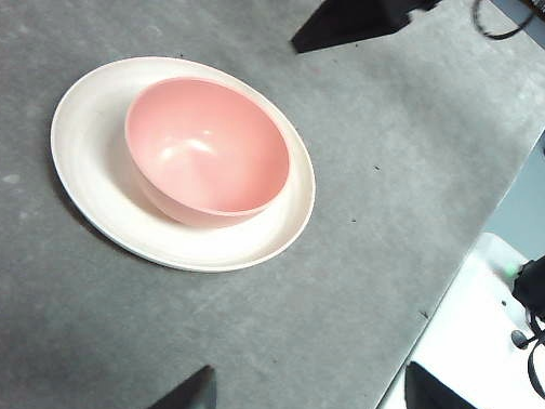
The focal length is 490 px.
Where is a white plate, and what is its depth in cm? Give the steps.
Location: (95, 168)
Opposite edges: (59, 103), (305, 226)
Apparent span = √((305 - 59)² + (226 - 103)²) = 275 px
Physical span ≈ 20.1 cm
Depth = focal length · physical span / apparent span = 490 · 20.1 / 275 = 35.8 cm
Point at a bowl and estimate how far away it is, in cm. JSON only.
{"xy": [209, 152], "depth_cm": 41.2}
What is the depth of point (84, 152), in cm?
35.9
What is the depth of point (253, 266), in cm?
38.7
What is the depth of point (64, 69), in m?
0.40
